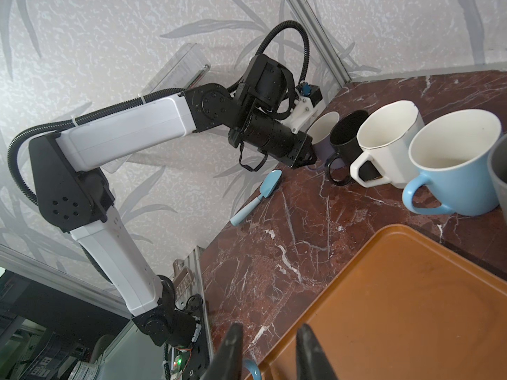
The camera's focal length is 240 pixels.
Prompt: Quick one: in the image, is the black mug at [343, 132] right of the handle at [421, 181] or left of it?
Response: left

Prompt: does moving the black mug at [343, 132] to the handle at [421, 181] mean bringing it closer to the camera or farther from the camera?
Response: closer

